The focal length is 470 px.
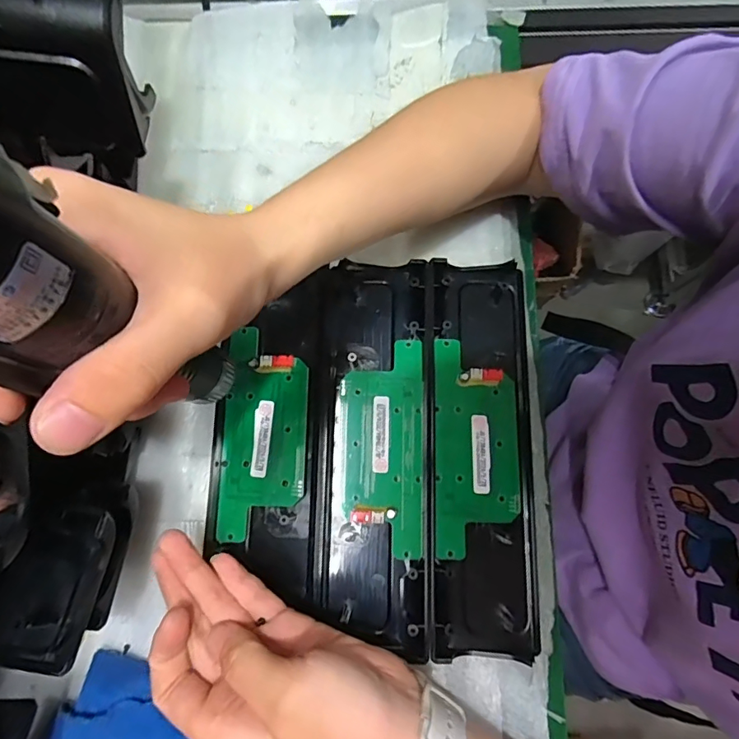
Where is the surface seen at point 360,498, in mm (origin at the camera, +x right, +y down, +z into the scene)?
(-5, 81, 299)

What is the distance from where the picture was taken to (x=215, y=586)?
24.4 centimetres

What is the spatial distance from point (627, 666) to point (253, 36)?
0.606 m

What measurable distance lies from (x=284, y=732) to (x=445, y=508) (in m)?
0.145

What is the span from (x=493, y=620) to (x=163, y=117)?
430mm

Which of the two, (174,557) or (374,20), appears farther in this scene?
(374,20)

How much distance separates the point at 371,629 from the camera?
0.944 ft

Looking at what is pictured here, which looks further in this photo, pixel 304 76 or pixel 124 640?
pixel 304 76

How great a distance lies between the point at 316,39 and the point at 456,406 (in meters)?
0.320

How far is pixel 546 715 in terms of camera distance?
28.5cm

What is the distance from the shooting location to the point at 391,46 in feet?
1.243

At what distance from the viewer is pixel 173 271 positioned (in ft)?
0.473

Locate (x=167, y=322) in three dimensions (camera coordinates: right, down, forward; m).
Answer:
(-0.058, -0.014, 0.136)

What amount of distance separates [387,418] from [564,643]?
32.8 centimetres

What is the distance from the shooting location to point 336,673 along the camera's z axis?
204 millimetres

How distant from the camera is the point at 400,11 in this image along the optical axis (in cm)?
38.4

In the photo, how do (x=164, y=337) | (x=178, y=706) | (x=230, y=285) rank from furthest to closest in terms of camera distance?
(x=178, y=706) → (x=230, y=285) → (x=164, y=337)

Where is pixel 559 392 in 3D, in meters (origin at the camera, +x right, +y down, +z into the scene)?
(0.202, 0.024, 0.505)

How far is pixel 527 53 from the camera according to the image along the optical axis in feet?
1.403

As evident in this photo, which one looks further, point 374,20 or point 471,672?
point 374,20

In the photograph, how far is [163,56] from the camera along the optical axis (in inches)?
14.95

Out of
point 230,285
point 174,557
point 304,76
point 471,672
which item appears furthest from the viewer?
point 304,76

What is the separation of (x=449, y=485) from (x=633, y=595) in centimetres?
16.4
